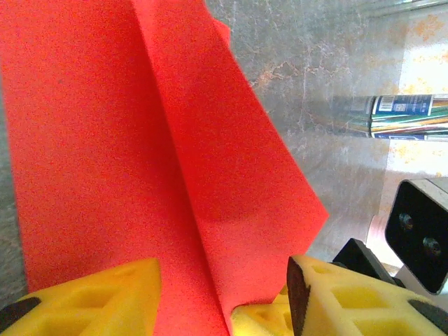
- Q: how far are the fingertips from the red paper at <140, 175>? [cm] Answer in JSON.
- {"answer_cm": 4.6}
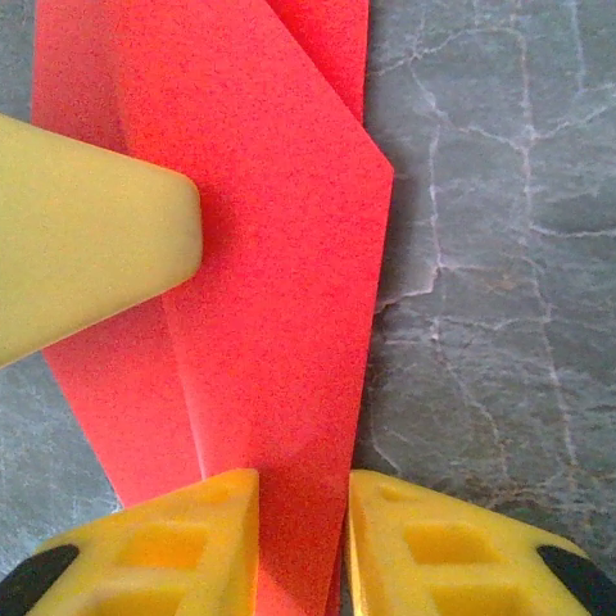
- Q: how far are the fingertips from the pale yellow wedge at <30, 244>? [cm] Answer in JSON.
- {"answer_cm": 6.3}
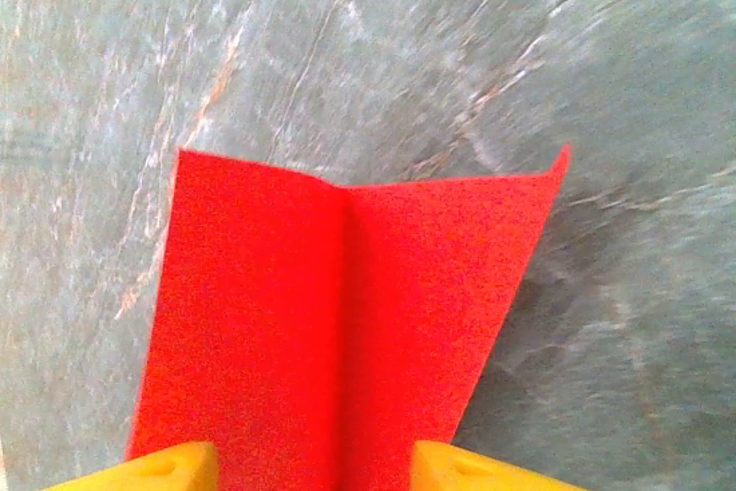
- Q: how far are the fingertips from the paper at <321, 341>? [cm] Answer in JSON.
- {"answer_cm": 5.8}
